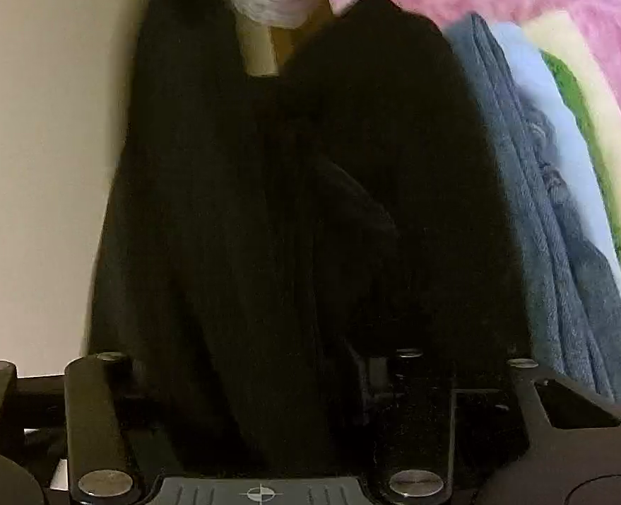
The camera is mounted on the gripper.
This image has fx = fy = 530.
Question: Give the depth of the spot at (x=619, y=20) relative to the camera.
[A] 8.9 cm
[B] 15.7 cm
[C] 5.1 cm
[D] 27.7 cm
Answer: D

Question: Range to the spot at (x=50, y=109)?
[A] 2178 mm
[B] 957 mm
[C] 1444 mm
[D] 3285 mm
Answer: B

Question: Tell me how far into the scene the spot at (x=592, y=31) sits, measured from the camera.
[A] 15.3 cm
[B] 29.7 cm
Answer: B

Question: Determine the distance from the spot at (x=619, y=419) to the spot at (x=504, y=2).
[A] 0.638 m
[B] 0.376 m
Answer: B

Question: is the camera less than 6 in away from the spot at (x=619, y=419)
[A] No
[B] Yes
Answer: B

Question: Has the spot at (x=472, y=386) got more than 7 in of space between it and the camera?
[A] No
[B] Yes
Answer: A

